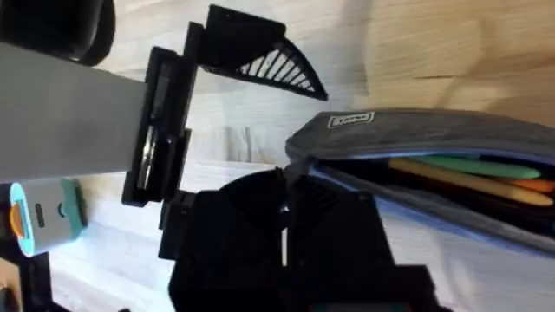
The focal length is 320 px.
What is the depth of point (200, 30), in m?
0.20
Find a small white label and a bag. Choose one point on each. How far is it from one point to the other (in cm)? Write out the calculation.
Small white label: at (365, 117), depth ~ 25.9 cm
Bag: at (343, 139), depth ~ 23.3 cm
Difference in the image plane ~ 3.0 cm
Depth difference = 25.9 - 23.3 = 2.6 cm
Total distance = sqrt(difference in the image plane**2 + depth difference**2) = sqrt(3.0**2 + 2.6**2) = 4.0 cm
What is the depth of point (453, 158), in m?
0.24
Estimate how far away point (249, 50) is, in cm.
21.7
